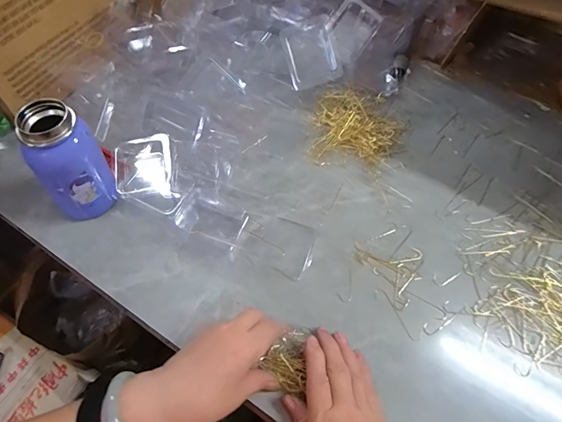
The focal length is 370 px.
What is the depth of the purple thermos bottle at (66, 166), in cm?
42.0
